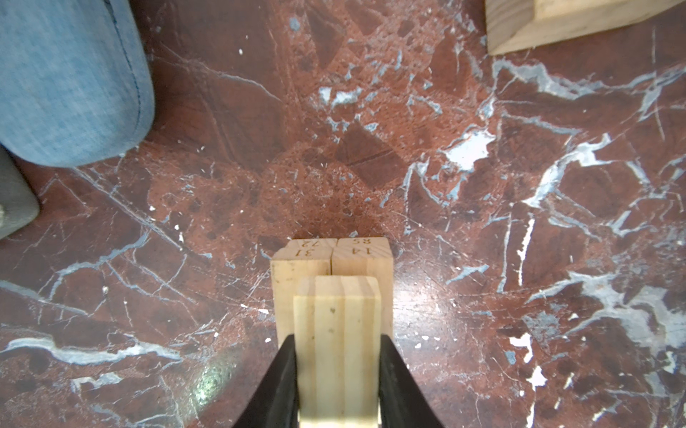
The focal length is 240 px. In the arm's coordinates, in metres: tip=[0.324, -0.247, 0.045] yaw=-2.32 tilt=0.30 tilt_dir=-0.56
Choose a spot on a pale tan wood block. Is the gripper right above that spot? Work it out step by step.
Pale tan wood block: at (338, 307)
Going straight down, the gripper lands at: (339, 352)
Error right in the image ~ 0.000 m
Error up in the image ~ 0.025 m
Image right, in the arm's axes = (cos(yaw), sin(yaw)) = (cos(-2.32), sin(-2.32)) = (-0.681, -0.732)
Image up, in the arm's axes = (-sin(yaw), cos(yaw)) = (0.732, -0.681)
Move = error right * image right + error up * image up = 0.000 * (-0.681, -0.732) + 0.025 * (0.732, -0.681) = (0.018, -0.017) m
Goal = tip + move = (0.324, -0.247) + (0.018, -0.017) = (0.342, -0.264) m
Length of the move = sqrt(0.018**2 + (-0.017)**2) = 0.025 m
Lined up (within 0.02 m)? 0.025 >= 0.02, so no
